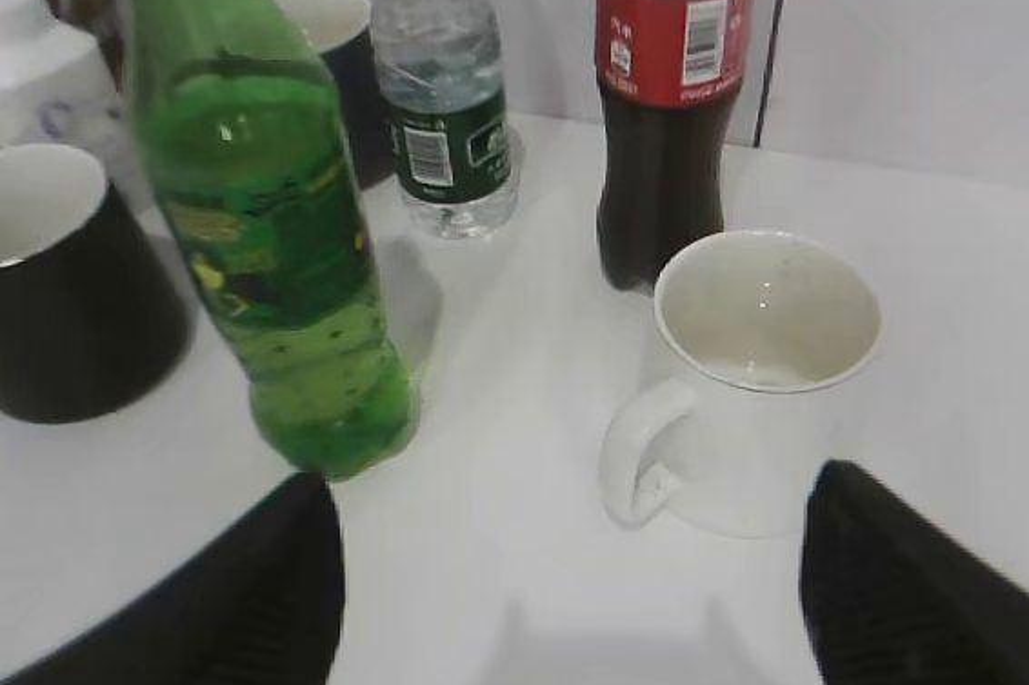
<question>The cup at (766, 318) length?</question>
<answer>Around 11 cm, longest side.</answer>
<question>10 cm: is the cup at (766, 318) wider than that?</question>
<answer>No</answer>
<question>Which is closer: the cup at (766, 318), the bottle at (237, 102)?</question>
<answer>The bottle, it seems.</answer>
